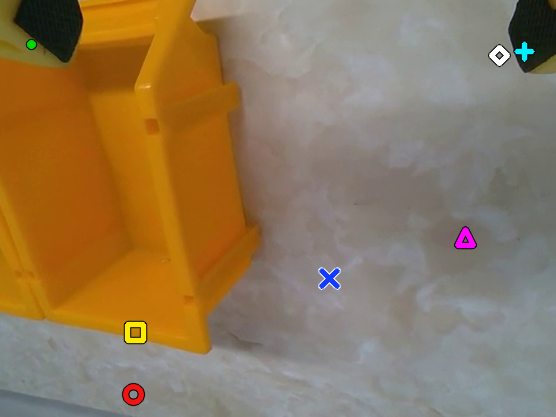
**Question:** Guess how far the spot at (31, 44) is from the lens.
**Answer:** 3.2 in

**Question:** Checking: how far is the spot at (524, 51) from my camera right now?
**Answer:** 3.5 in

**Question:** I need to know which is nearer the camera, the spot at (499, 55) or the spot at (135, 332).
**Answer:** The spot at (499, 55)

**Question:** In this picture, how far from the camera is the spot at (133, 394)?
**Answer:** 16.9 in

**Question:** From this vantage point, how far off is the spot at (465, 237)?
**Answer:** 9.3 in

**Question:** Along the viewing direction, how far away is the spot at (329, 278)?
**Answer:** 11.2 in

